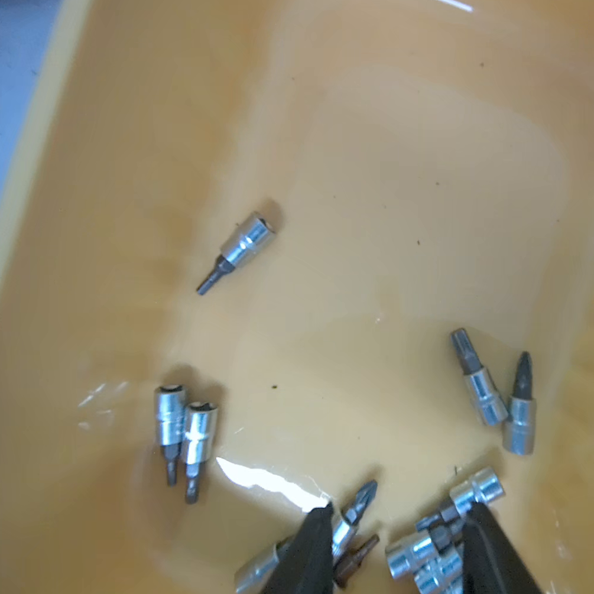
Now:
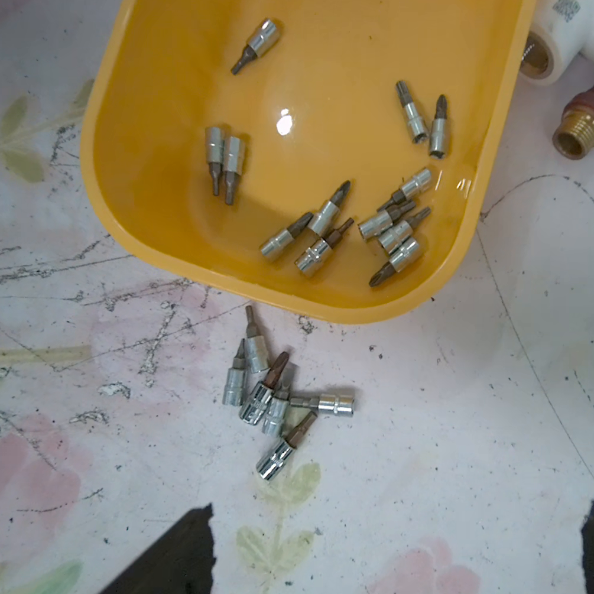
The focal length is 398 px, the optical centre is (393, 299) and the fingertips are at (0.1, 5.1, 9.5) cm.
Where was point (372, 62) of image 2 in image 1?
[419, 281]
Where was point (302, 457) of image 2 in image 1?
out of view
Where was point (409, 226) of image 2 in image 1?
[459, 561]
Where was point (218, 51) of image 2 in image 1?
[180, 254]
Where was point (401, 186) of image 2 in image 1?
[451, 489]
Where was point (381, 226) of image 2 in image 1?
[419, 559]
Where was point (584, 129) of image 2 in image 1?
out of view
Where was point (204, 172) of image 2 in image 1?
[152, 450]
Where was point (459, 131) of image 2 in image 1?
[548, 420]
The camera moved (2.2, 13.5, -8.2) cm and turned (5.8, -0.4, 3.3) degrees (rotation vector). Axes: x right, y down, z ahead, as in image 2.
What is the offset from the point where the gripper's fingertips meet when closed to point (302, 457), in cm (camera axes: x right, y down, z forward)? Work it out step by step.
Match in image 1: out of view, so can't triangulate
Estimated depth ≈ 21.5 cm
Right of the camera ≈ -4.9 cm
Down from the camera ≈ 8.0 cm
From the fingertips = (right, down, depth) - fingertips = (-4.9, 8.0, 21.5) - (0.1, 5.1, 9.5) = (-5.0, 2.9, 12.0) cm
Between the fingers? no
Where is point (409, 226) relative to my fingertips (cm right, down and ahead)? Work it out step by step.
Match in image 1: (459, 561)
Lens distortion: small
With the camera's turn undone = (459, 561) rotated by (-5.8, 0.4, -3.3) degrees = (484, 619)
Parallax in y = 619 - 226 = 393 px
Pixels from centre = 619 - 299 = 320 px
Depth = (focal length * move down - pixels from centre * move ahead) / parallax = (398 * 13.5 - 320 * (-8.2)) / 393 = (5373 - (-2624)) / 393 = 7997 / 393 = 20.3 cm
Right of the camera ≈ 0.8 cm
Down from the camera ≈ -3.5 cm
From the fingertips = (right, down, depth) - fingertips = (0.8, -3.5, 20.3) - (0.1, 5.1, 9.5) = (0.7, -8.6, 10.8) cm
Between the fingers? no
